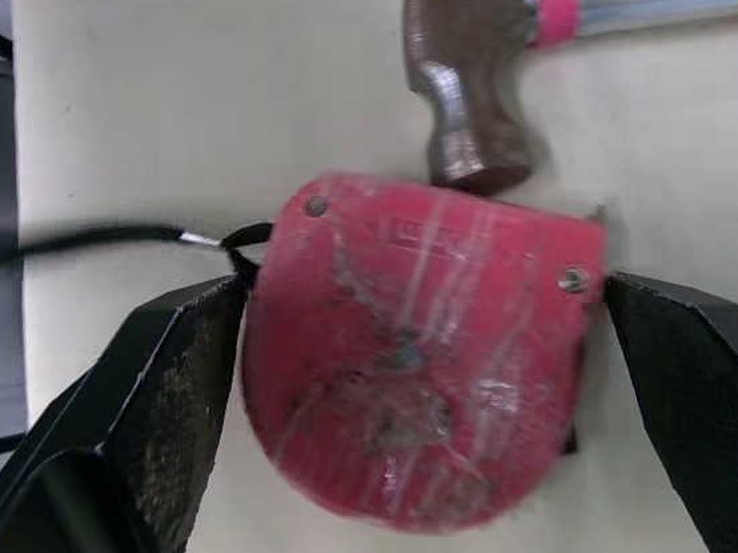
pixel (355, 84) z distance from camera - 5 inches
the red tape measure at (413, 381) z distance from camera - 3 inches
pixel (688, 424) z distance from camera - 3 inches
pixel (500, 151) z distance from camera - 4 inches
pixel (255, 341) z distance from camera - 4 inches
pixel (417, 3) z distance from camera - 4 inches
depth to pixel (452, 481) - 3 inches
